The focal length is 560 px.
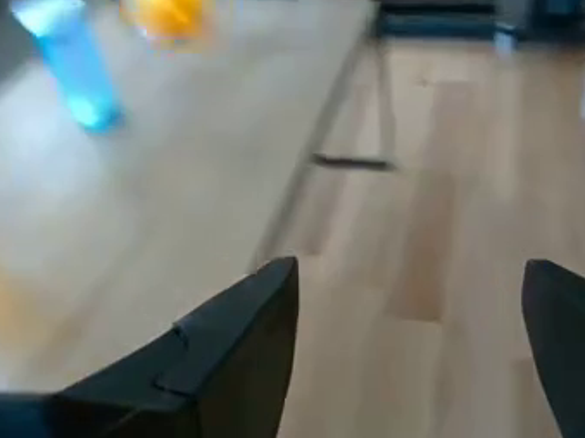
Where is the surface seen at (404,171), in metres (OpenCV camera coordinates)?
(0.094, -0.040, 0.457)

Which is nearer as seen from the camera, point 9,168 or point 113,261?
point 113,261

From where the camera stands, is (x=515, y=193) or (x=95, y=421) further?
(x=515, y=193)

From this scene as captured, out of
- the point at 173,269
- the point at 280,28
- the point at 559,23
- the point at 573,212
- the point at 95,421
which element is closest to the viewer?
the point at 95,421

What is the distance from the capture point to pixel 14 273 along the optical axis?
23.3 cm

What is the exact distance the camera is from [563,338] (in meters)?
0.085

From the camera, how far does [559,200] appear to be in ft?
1.318

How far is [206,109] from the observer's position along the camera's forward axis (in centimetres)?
29.7

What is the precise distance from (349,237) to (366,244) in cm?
1.6

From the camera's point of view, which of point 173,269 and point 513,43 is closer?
point 173,269

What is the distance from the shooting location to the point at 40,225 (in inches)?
9.95

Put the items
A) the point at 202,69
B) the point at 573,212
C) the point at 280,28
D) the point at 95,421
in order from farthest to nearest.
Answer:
the point at 573,212 > the point at 280,28 > the point at 202,69 > the point at 95,421

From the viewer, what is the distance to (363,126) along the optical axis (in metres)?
0.514

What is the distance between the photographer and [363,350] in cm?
34.7

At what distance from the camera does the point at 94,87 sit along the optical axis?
0.949 feet

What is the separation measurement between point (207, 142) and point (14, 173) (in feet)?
0.303

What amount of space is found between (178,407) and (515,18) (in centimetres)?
61.8

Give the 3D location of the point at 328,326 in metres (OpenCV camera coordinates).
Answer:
(0.025, 0.069, 0.364)

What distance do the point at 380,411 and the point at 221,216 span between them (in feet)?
0.515

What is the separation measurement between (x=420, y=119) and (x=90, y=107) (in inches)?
12.08

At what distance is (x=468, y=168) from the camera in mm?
446

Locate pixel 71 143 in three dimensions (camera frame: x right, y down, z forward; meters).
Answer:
(-0.108, -0.038, 0.294)

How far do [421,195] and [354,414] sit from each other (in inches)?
7.25
